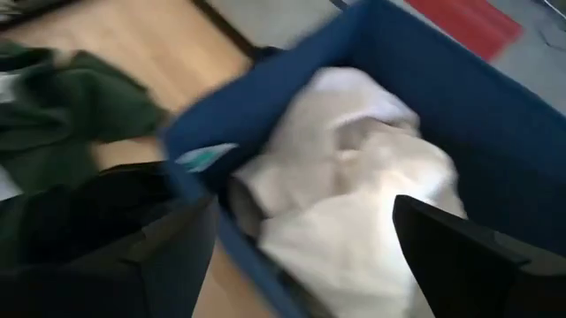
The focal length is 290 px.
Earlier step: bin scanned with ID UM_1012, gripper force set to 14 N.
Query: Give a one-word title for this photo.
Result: Laundry
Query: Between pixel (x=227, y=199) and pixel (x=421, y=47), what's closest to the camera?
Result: Pixel (x=421, y=47)
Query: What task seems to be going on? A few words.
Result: Sorting clothes with a bin
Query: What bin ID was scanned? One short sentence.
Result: The scanned bin ID was UM_1012.
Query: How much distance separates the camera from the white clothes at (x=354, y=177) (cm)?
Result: 28.8 centimetres
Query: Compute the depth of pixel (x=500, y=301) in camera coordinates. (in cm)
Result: 6.2 centimetres
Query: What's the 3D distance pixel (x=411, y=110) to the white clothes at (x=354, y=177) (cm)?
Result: 11.7 centimetres
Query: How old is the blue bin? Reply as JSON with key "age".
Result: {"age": "can't tell from the photo"}
